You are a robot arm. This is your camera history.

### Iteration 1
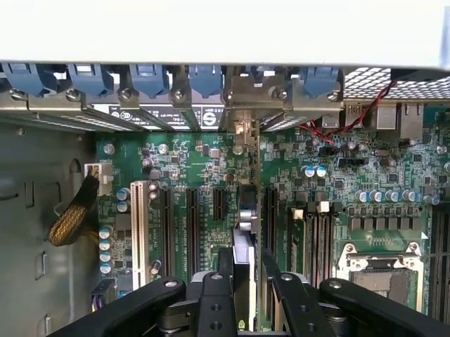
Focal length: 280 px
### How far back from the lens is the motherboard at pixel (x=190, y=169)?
~8.6 inches

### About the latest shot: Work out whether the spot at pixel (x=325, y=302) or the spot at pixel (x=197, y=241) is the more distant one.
the spot at pixel (x=197, y=241)


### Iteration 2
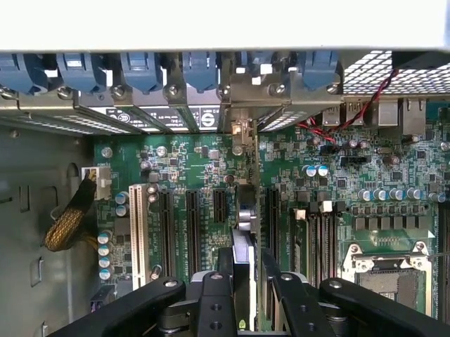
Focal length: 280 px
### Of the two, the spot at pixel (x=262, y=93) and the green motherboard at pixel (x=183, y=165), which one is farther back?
the green motherboard at pixel (x=183, y=165)

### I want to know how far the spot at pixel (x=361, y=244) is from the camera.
~8.7 inches


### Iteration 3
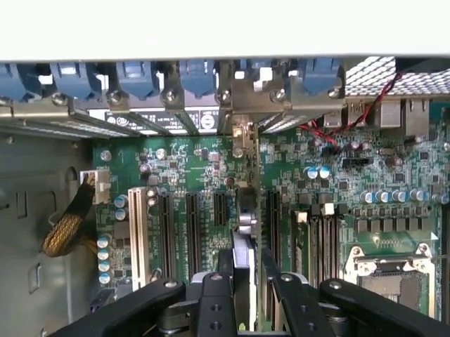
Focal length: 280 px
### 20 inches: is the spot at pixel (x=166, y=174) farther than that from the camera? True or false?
false

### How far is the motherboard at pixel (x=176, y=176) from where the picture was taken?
~8.3 inches

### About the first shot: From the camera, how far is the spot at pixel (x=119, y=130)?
~7.8 inches

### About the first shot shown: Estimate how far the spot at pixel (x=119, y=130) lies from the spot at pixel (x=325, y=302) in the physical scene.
~6.6 inches

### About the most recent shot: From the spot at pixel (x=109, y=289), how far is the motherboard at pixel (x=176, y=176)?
~4.0 inches

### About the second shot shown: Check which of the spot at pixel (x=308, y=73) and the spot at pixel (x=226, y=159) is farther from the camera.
the spot at pixel (x=226, y=159)

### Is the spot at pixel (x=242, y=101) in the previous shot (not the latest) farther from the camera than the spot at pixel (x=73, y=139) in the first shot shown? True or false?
false

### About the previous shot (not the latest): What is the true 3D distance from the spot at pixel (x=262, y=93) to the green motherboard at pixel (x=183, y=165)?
~4.7 inches

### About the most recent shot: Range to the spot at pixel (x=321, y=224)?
~8.4 inches

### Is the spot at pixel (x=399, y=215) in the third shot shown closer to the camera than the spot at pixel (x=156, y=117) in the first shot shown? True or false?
false

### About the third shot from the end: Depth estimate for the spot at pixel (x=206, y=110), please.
~4.7 inches

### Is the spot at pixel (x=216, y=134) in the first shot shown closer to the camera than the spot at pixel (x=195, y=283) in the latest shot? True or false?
false

